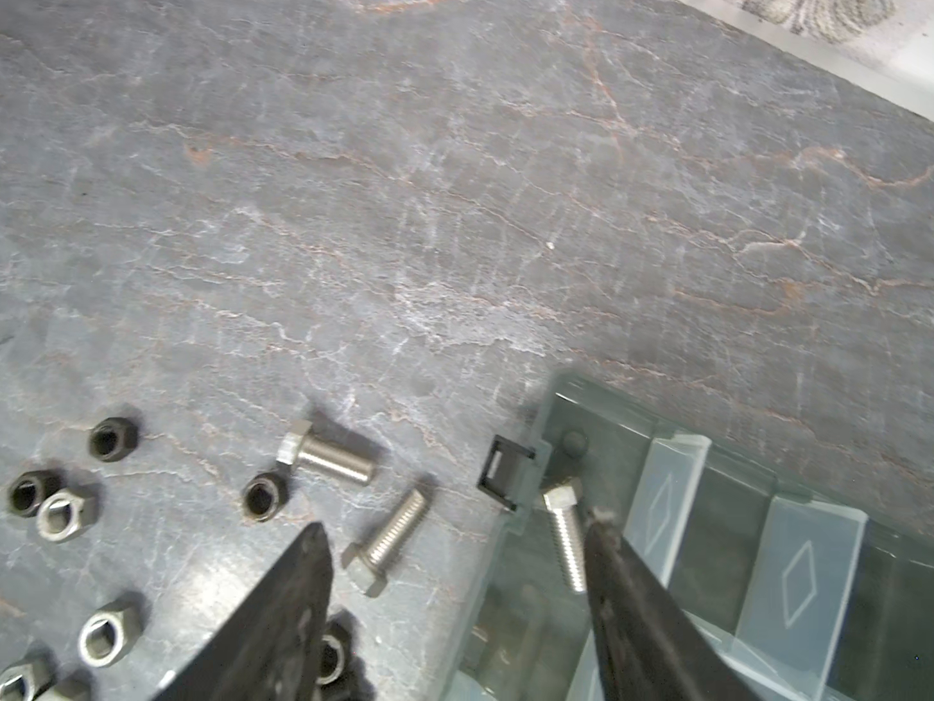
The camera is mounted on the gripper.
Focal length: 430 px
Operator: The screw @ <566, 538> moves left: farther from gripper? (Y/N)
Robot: N.
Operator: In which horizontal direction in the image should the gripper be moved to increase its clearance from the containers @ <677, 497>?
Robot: Left.
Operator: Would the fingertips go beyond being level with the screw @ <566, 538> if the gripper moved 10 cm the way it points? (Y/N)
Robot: Y.
